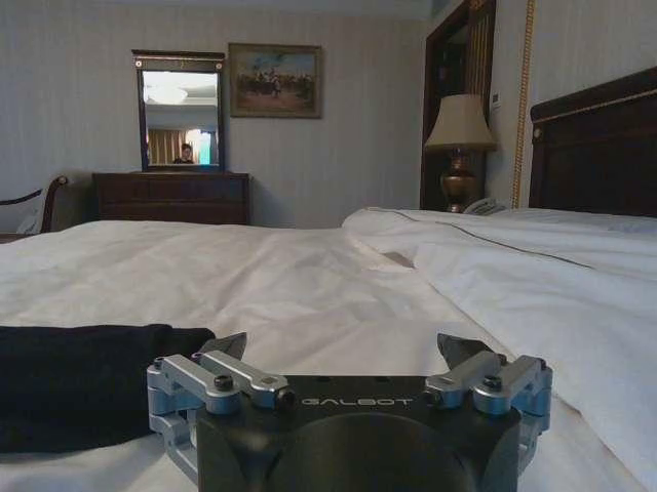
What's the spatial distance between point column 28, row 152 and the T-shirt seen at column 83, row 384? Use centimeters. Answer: 393.0 centimeters
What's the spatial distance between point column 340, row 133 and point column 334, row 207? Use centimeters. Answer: 66.8 centimeters
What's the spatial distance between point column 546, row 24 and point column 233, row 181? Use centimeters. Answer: 220.4 centimeters
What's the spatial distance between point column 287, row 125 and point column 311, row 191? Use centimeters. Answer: 61.5 centimeters
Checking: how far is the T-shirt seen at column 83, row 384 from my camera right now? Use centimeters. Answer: 28.7 centimeters
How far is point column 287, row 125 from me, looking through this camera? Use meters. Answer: 3.563 meters
